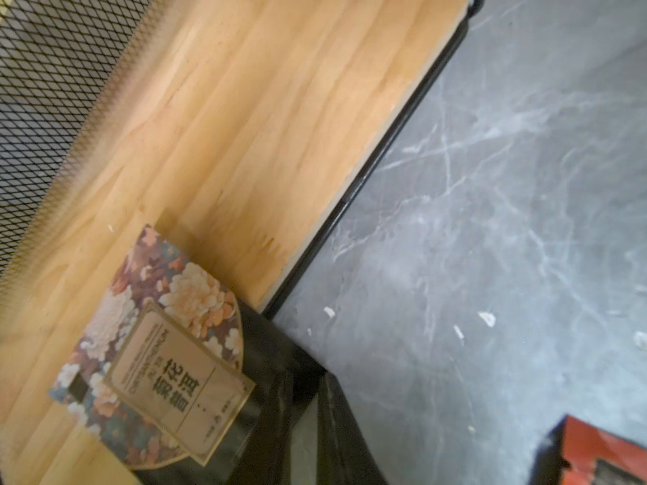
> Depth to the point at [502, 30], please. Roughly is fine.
4 in
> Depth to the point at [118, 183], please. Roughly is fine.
5 in
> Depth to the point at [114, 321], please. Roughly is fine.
4 in
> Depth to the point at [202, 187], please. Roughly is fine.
4 in
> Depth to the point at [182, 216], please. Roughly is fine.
4 in
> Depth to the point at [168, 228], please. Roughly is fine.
4 in
